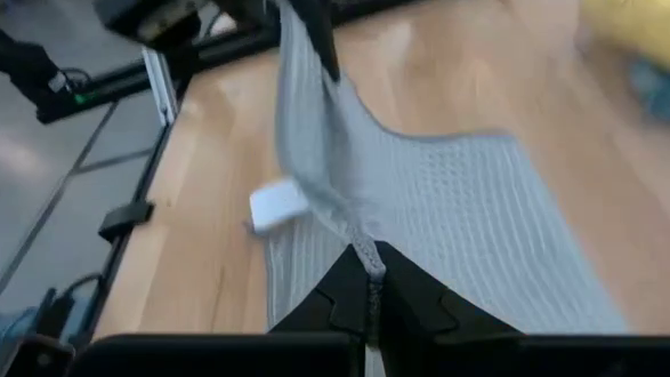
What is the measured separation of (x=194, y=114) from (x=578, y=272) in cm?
44.0

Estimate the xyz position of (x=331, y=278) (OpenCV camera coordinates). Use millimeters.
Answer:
(-1, 19, 79)

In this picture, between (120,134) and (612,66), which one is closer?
(612,66)

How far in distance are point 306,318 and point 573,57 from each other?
1.227 ft

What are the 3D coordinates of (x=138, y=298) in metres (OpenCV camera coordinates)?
(-0.165, 0.093, 0.305)

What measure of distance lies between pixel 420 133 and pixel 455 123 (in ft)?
0.102

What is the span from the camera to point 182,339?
3.4 centimetres

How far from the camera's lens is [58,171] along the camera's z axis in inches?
83.54

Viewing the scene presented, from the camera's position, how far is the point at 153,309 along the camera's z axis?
29.3cm

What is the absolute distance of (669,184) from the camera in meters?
0.234

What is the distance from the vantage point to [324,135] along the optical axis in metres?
0.157

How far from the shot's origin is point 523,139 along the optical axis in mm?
291

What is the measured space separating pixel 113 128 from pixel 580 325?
2.586 metres

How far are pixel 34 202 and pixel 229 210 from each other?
2.270m

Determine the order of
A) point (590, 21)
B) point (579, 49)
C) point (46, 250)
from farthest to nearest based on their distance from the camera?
point (46, 250) > point (579, 49) > point (590, 21)

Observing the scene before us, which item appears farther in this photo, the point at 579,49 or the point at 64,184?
the point at 64,184

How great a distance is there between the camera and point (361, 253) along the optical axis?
97 mm

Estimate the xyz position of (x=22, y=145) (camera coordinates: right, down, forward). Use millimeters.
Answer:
(-2153, -294, 2490)

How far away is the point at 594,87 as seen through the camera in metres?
0.303

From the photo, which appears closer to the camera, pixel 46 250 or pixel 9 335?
pixel 9 335

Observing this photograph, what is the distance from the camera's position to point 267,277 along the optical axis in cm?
28.0

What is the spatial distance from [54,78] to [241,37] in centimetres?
30.9

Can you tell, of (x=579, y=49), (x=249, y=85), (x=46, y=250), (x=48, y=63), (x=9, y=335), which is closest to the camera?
(x=9, y=335)
